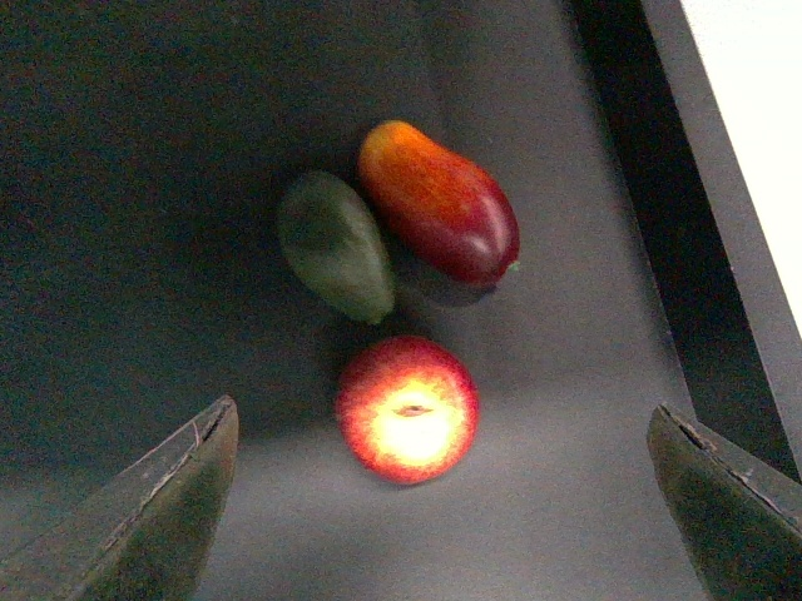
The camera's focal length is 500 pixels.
Prompt: How wide do my fingers need to spread to hold the oblong green fruit near (335, 246)? A rough figure will do.
Response: 2in

Prompt: I'm curious how wide the red-orange oblong fruit near (439, 202) is. A rough figure will do.
Response: 3in

Prompt: Calculate the distance from the red-orange oblong fruit near (439, 202) to the dark table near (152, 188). A rough figure will do.
Response: 8in

Prompt: What's your best estimate of how long the red-orange oblong fruit near (439, 202) is? A rough figure will do.
Response: 5in

Prompt: Estimate the actual length of the oblong green fruit near (335, 246). A rough figure will do.
Response: 4in

Prompt: Let me know the depth of the dark table. A rough figure will do.
Response: 13in

